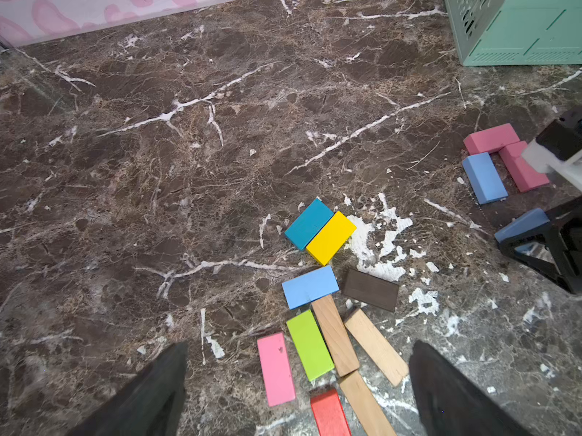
Does the extended centerline of the gripper come within 3 cm of the yellow block at [338, 229]? Reply YES or NO. Answer: NO.
Does the extended centerline of the gripper come within 4.6 cm of the light blue block at [306, 288]? Reply YES or NO. Answer: NO.
How far laterally do the gripper fingers have to travel to be aligned with the pink block at [280, 388]? [centimetres] Digits only. Use signs: + is left. Answer: 1.8
State the up/down offset of the pink block at [280, 388] from the gripper's pointing line in the gripper's frame. [centimetres] Digits only. Positive means down. Answer: 17.1
In which direction and by how much should the end effector translate sideways to align with the green block at [304, 330]? [centimetres] Digits only. Positive means left. Answer: -0.7
How far past the fingertips, in the pointing direction, is the yellow block at [338, 229]? [centimetres] Digits only. Answer: 19.6
how far in front of the tool tip is the green block at [304, 330], along the approach
[centimetres] Digits only. Answer: 12.2
